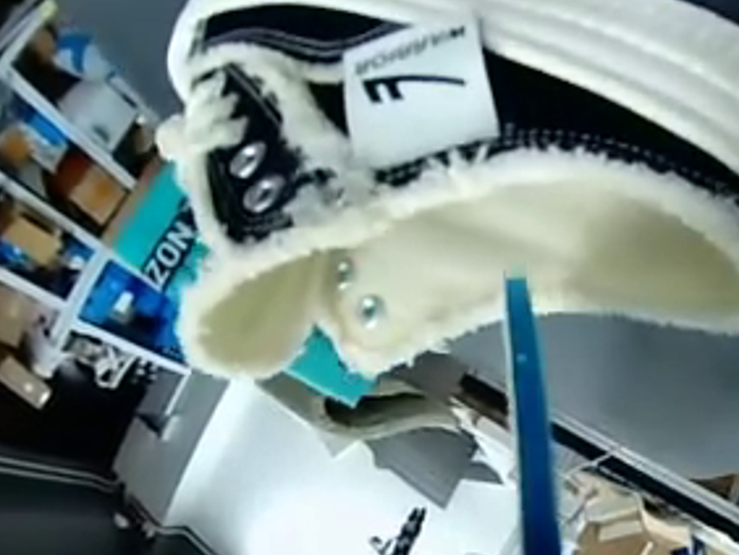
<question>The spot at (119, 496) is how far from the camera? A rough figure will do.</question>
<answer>~171 inches</answer>
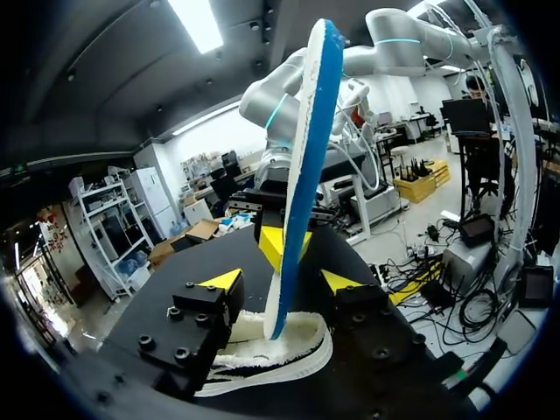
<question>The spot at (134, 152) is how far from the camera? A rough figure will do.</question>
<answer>~147 inches</answer>
